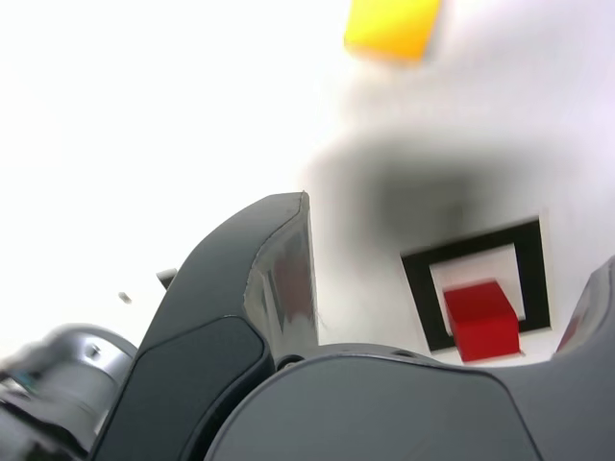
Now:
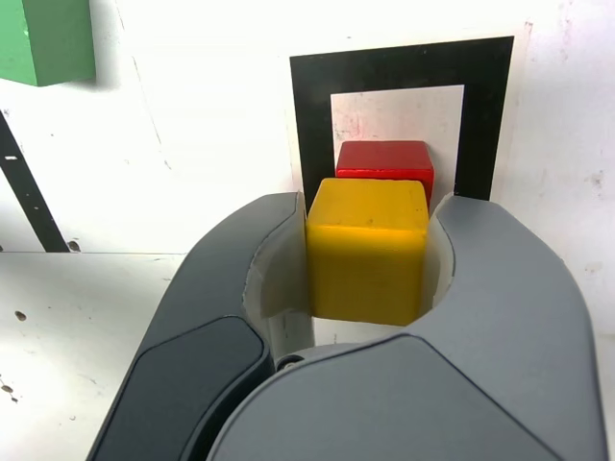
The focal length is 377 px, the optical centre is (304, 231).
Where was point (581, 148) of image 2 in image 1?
[600, 259]
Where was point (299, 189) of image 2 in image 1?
[416, 319]
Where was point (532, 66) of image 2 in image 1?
[555, 227]
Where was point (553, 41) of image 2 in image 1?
[563, 213]
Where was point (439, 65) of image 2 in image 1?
[496, 238]
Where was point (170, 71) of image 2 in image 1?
[323, 274]
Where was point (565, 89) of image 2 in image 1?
[579, 233]
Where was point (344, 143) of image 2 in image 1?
[444, 290]
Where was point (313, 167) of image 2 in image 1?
[424, 305]
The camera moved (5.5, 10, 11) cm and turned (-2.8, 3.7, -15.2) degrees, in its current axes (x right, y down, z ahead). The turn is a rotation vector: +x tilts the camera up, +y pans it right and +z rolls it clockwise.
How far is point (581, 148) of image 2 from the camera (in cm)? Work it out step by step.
In image 1: (600, 259)
Lens distortion: small
Corrected for the turn = (600, 259) rotated by (2.8, -3.7, 15.2) degrees = (547, 309)
Shift in y = 309 − 148 = 161 px
Pixels from centre = 309 − 231 = 78 px
Depth = (focal length × move down − pixels from centre × move ahead) / shift = (377 × 10 − 78 × 11) / 161 = (3770 − 858) / 161 = 2912 / 161 = 18.1 cm
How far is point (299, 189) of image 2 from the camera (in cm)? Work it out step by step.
In image 1: (416, 319)
Lens distortion: small
Corrected for the turn = (416, 319) rotated by (2.8, -3.7, 15.2) degrees = (365, 321)
Shift in y = 321 − 189 = 132 px
Pixels from centre = 321 − 231 = 90 px
Depth = (focal length × move down − pixels from centre × move ahead) / shift = (377 × 10 − 90 × 11) / 132 = (3770 − 990) / 132 = 2780 / 132 = 21.1 cm
